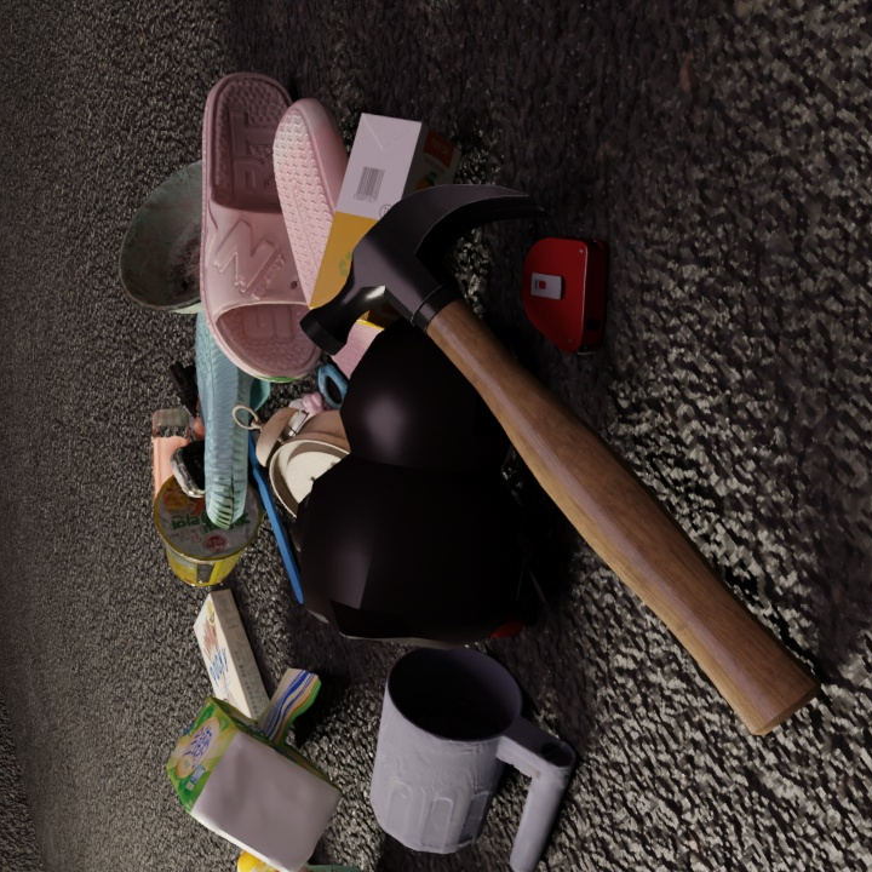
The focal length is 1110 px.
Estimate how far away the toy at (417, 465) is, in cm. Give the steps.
Opposite edges: (405, 323), (405, 640)
True size across the view ~ 18.1 cm
Size in pixels = 640 - 323 = 317 px
Distance from the camera = focal length * true size / size in pixels = 1110 * 18.1 / 317 = 63.4 cm
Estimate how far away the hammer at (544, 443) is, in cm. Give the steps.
Opposite edges: (350, 273), (818, 689)
True size across the view ~ 30.0 cm
Size in pixels = sqrt((818 - 350)**2 + (689 - 273)**2) = 626 px
Distance from the camera = focal length * true size / size in pixels = 1110 * 30.0 / 626 = 53.2 cm
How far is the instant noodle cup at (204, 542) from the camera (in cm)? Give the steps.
Opposite edges: (175, 478), (176, 575)
True size across the view ~ 9.3 cm
Size in pixels = sqrt((176 - 175)**2 + (575 - 478)**2) = 97 px
Distance from the camera = focal length * true size / size in pixels = 1110 * 9.3 / 97 = 106.4 cm
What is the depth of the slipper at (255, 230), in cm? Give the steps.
Opposite edges: (235, 73), (269, 381)
True size across the view ~ 23.3 cm
Size in pixels = sqrt((269 - 235)**2 + (381 - 73)**2) = 310 px
Distance from the camera = focal length * true size / size in pixels = 1110 * 23.3 / 310 = 83.4 cm
